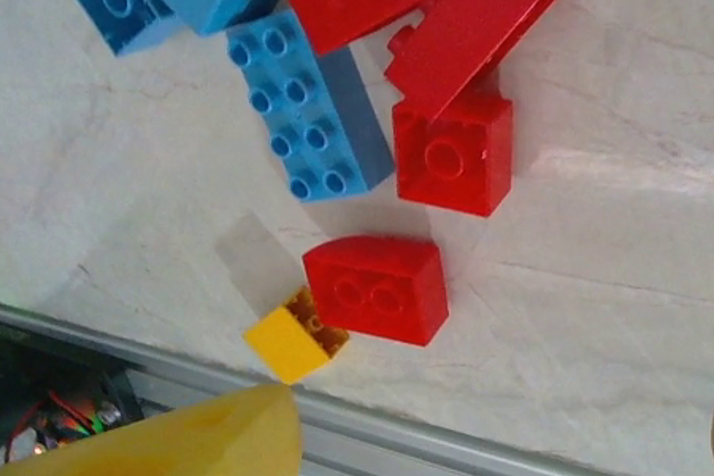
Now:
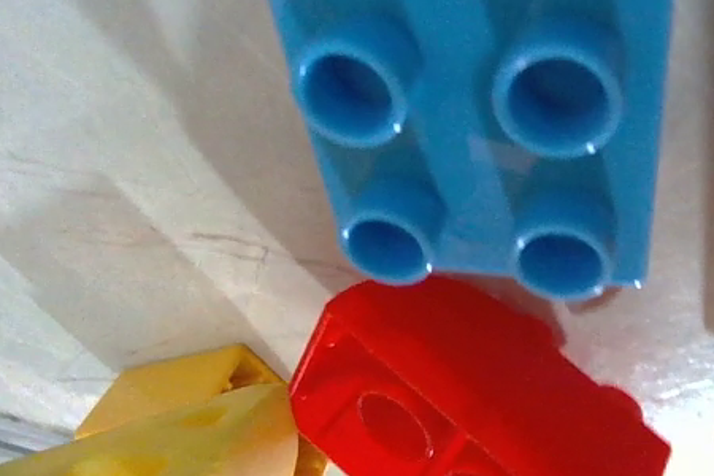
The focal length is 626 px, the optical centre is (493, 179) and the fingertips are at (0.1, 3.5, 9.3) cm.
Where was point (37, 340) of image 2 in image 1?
[231, 305]
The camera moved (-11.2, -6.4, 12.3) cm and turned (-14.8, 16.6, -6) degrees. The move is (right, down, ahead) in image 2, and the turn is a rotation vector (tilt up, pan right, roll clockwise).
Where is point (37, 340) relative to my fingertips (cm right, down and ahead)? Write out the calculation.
In image 1: (231, 305)
Lens distortion: small
With the camera's turn undone = (231, 305) rotated by (14.8, -16.6, 6) degrees = (-19, 105)
Parallax in y = 105 − 340 = -235 px
Pixels from centre = 105 − 179 = -74 px
Depth = (focal length × move down − pixels from centre × move ahead) / parallax = (626 × (-6.4) − (-74) × 12.3) / (-235) = (-4006.4 − (-910.2)) / (-235) = -3096.2 / (-235) = 13.2 cm
Right of the camera ≈ -9.8 cm
Down from the camera ≈ 3.4 cm
Offset = (right, down, depth) − fingertips = (-9.8, 3.4, 13.2) − (0.1, 3.5, 9.3) = (-9.9, -0.1, 3.9) cm
If I closed now, would that point be between the fingertips? no
